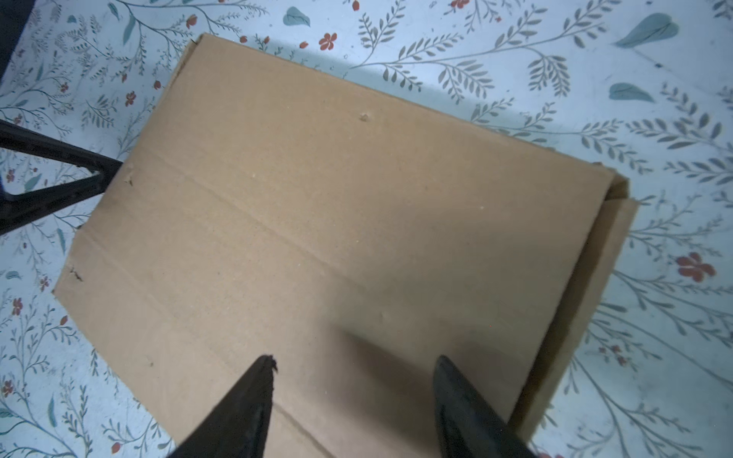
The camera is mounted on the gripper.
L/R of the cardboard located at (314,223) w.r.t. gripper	left
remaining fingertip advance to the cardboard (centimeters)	6.2
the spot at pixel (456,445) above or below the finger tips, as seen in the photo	below
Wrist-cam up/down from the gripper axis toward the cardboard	up
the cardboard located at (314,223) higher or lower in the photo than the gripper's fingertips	higher
